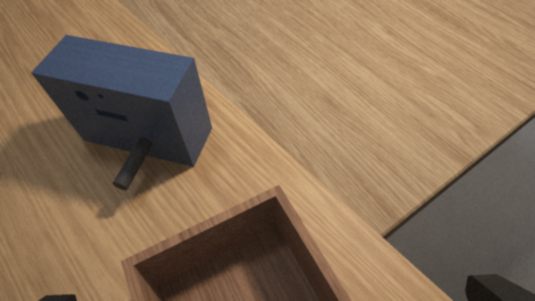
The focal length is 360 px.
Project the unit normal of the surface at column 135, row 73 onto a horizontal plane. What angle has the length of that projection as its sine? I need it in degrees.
about 0 degrees

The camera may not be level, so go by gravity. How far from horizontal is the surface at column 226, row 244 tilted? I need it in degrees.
about 90 degrees

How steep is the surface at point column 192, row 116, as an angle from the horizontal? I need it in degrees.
about 90 degrees

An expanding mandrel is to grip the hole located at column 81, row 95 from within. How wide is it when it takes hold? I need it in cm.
about 1.1 cm

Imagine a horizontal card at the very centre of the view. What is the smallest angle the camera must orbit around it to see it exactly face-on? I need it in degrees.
about 34 degrees

